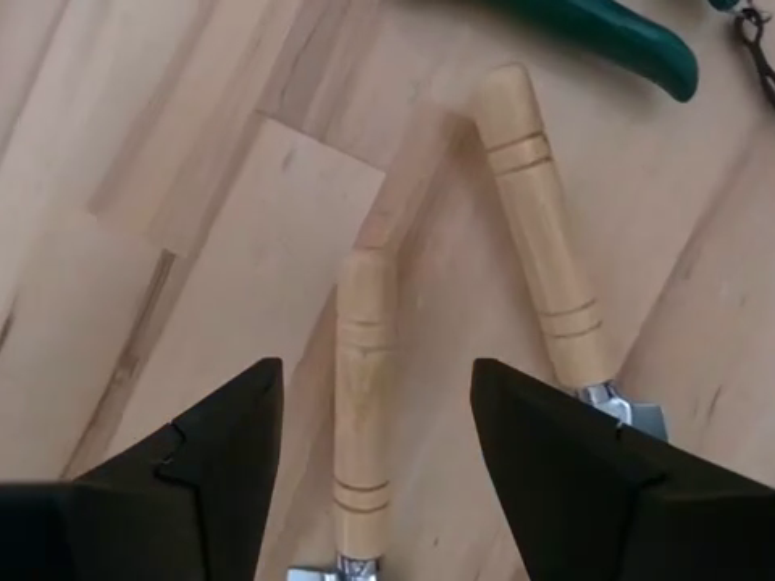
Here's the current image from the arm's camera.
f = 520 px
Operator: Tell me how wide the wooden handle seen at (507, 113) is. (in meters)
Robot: 0.014 meters
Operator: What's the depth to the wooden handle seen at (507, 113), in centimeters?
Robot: 13.9 centimeters
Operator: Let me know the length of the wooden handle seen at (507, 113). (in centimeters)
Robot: 9.1 centimeters
